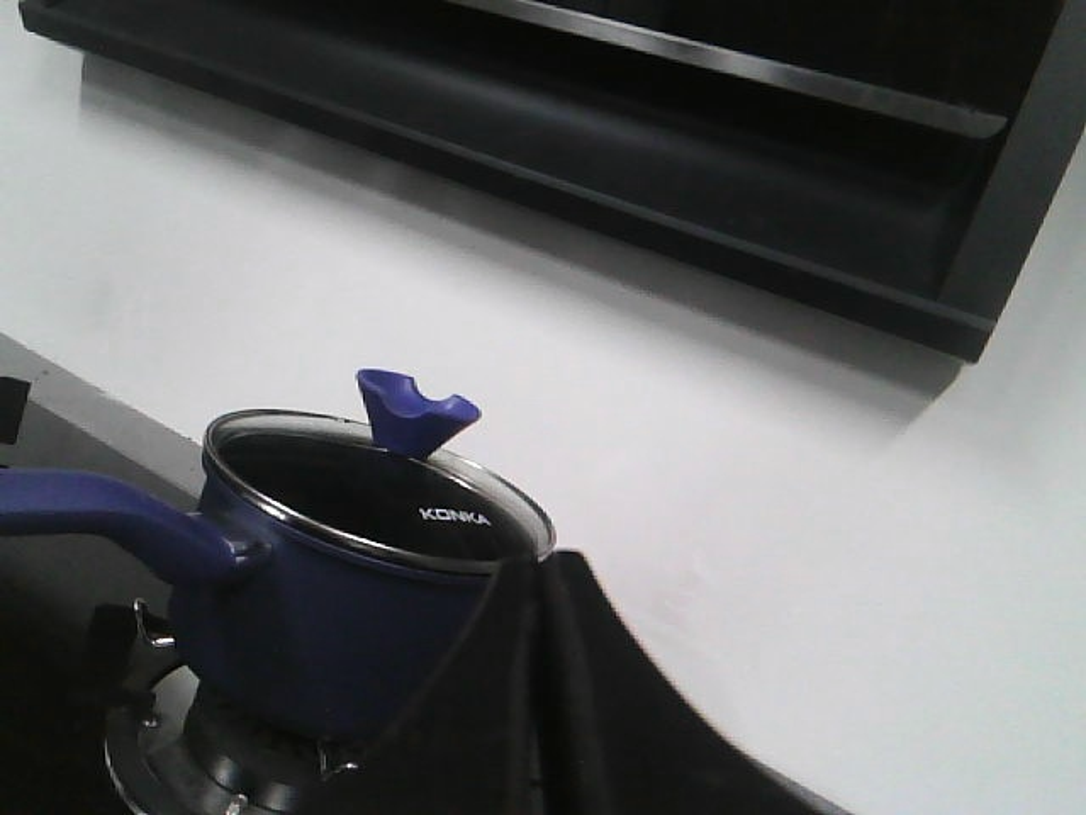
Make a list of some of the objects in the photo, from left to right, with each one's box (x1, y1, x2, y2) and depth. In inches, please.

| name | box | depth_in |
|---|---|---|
| dark blue cooking pot | [0, 370, 553, 739] | 13.2 |
| black wall shelf | [22, 0, 1086, 360] | 20.2 |

